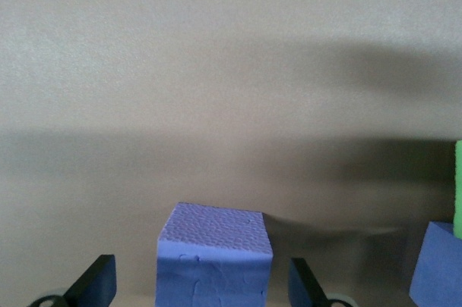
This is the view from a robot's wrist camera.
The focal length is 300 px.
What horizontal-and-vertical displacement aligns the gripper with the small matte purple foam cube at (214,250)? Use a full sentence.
The end effector points straight at the small matte purple foam cube at (214,250) after shifting 0.7 cm right and 1.9 cm up.

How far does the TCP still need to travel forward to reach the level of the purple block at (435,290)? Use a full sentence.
To be level with the purple block at (435,290), the gripper must still advance 2.1 cm.

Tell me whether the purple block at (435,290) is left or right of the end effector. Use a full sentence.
The side of the gripper that the purple block at (435,290) is on is the right.

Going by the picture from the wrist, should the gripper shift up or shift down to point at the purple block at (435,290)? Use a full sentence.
In the camera picture, the vertical way to aim at the purple block at (435,290) is down.

